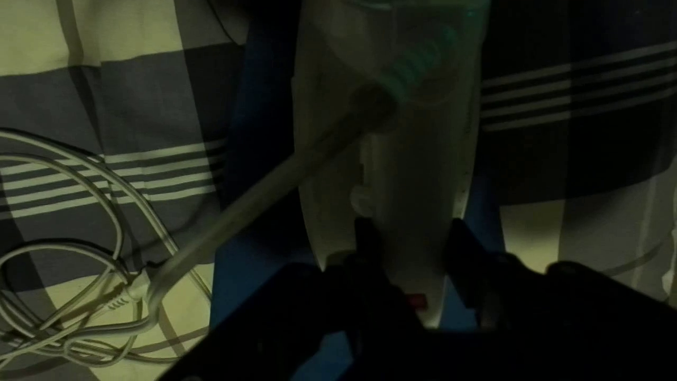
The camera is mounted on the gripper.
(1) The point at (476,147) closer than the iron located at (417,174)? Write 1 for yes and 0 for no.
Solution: 0
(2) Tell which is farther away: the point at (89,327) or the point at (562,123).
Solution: point at (89,327)
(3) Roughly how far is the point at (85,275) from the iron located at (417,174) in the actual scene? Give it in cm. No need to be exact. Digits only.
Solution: 29
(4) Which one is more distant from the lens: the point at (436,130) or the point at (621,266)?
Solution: point at (621,266)
